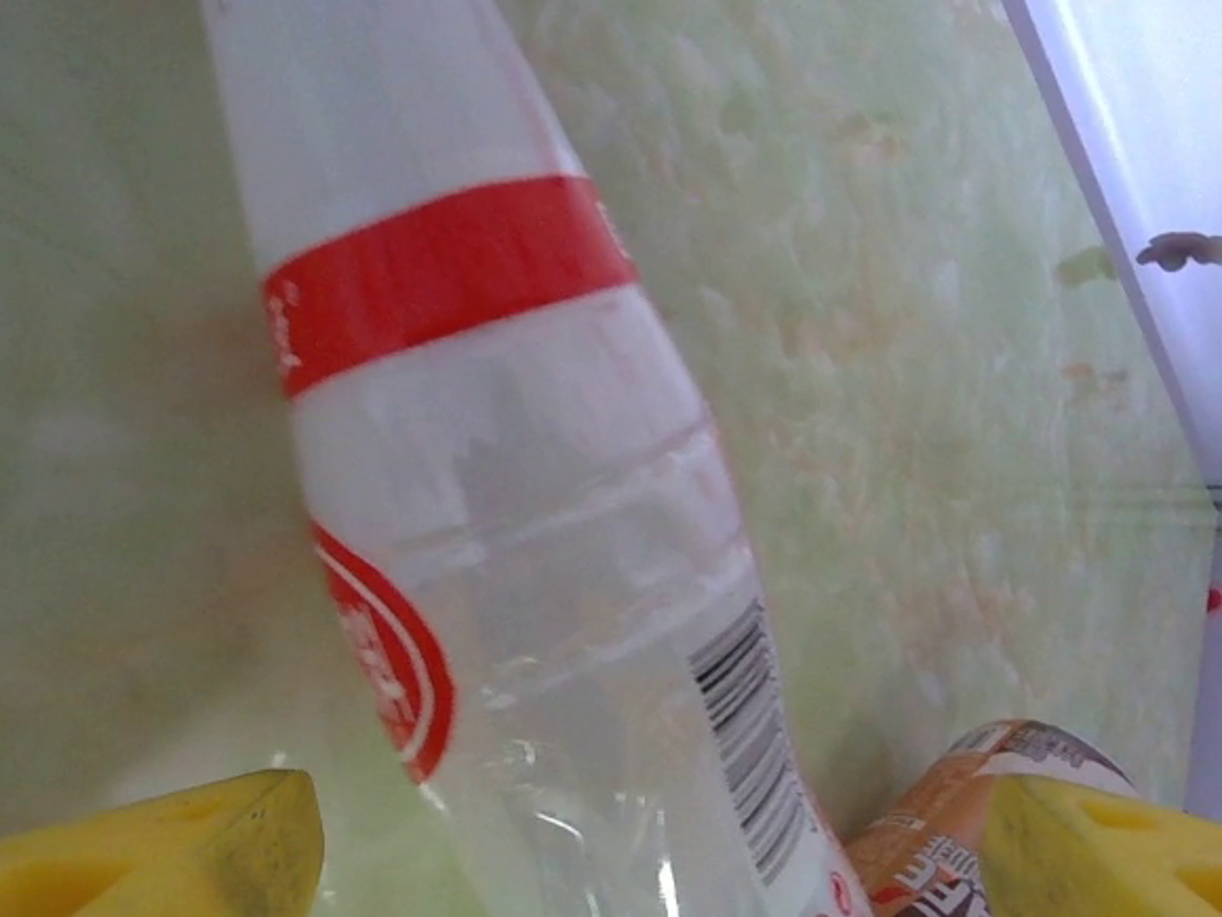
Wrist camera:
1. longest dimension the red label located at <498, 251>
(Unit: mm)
41 mm.
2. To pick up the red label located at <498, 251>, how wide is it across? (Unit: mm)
13 mm.
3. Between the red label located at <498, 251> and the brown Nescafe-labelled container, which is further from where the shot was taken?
The brown Nescafe-labelled container.
